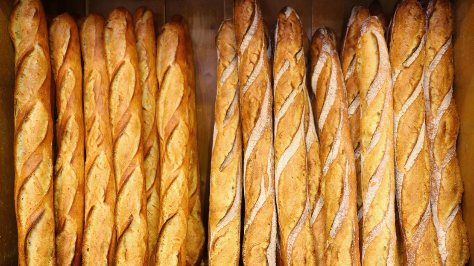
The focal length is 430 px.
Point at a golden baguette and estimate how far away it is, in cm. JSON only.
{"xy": [292, 143], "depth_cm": 76.6}
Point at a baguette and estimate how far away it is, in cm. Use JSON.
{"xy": [125, 140], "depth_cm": 76.4}
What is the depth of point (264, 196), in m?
0.771
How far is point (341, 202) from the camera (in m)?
0.753
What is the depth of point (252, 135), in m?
0.782
